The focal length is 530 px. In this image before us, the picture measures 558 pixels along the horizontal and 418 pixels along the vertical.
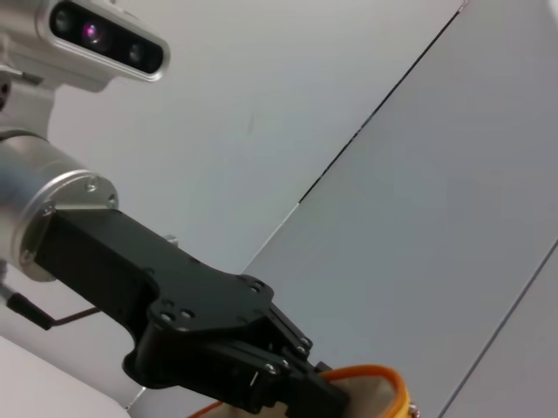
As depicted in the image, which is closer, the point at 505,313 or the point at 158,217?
the point at 505,313

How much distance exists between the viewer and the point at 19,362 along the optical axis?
2.033ft

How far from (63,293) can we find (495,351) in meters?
0.518

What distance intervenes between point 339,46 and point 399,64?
0.128 metres

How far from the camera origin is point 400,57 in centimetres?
86.4

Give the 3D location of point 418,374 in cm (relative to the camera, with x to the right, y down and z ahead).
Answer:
(14.1, 17.4, 56.0)

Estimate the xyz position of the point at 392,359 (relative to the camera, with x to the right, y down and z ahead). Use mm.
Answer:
(120, 166, 590)

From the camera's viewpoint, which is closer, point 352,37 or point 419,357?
point 419,357

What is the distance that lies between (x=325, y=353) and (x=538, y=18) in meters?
0.545

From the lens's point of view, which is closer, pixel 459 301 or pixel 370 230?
pixel 459 301

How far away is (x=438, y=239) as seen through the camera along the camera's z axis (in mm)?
639

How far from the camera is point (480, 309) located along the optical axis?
0.555 m

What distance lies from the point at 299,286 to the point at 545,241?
1.054 ft

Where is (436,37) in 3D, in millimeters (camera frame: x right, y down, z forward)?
(251, -286, 882)

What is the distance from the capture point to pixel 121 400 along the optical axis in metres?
0.782

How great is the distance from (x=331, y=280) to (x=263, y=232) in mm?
172

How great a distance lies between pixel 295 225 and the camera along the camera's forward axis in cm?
81.9

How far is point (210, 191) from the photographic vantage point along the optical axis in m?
0.762

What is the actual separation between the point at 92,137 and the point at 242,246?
285mm

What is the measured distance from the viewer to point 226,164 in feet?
2.502

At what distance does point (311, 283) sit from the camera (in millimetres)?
730
